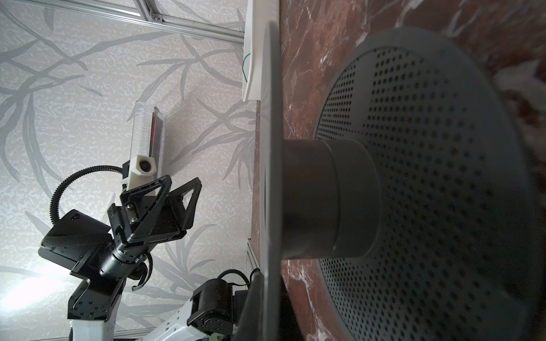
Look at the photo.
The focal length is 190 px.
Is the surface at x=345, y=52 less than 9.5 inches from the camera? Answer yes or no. Yes
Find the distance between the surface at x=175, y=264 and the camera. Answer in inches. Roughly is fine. 28 inches
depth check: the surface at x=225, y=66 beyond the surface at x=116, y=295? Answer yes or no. Yes
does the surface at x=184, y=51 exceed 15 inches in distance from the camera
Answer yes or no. Yes
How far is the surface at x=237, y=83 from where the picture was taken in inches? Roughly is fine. 30 inches
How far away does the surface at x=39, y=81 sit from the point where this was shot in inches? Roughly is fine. 24 inches
